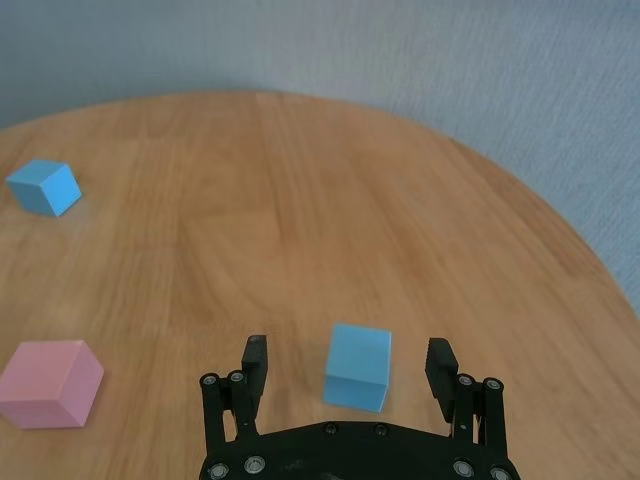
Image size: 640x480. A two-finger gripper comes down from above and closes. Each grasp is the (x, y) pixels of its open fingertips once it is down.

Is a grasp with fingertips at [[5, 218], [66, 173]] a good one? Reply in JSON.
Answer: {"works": true}

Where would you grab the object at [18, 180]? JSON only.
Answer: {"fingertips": [[33, 226], [77, 173]]}

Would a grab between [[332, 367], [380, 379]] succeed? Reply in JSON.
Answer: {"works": false, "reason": "too_narrow"}

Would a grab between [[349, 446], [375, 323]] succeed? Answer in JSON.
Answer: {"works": true}

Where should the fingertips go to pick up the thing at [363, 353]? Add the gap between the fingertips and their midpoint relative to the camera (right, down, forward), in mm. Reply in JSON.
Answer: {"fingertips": [[306, 366], [405, 384]], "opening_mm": 53, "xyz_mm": [19, 70, 208]}

